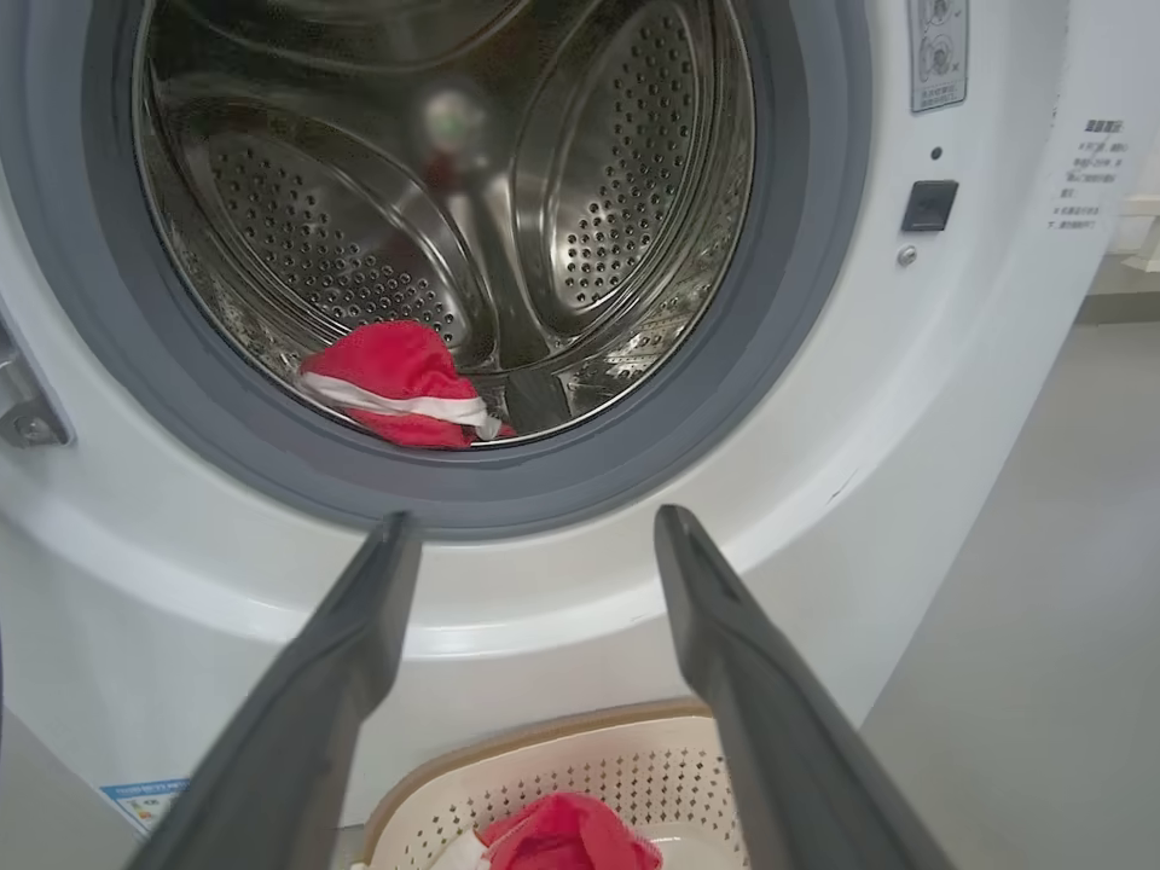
Question: What gripper opening do I need for the red cloth? No need to be exact.
Answer: 7 cm

Question: Looking at this picture, how long is the red cloth? No need to be exact.
Answer: 11 cm

Question: Tell me the distance between the camera and the red cloth. No need to be exact.
Answer: 36 cm

